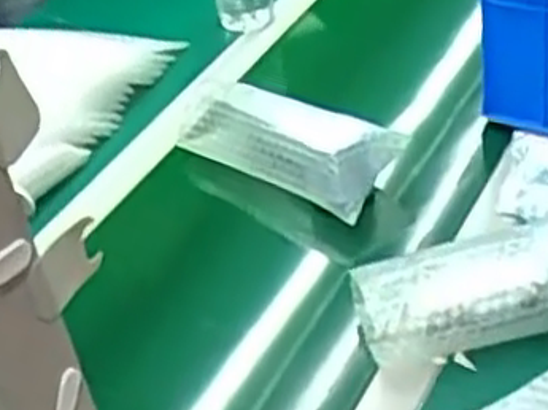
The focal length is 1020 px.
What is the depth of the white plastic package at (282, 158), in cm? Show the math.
Edges: (199, 100), (376, 180)
True size ≈ 17.9 cm
Size in the image = √((376 − 199)² + (180 − 100)²) = 194 px
Depth = focal length × true size / size in the image = 1020 × 17.9 / 194 = 94.1 cm
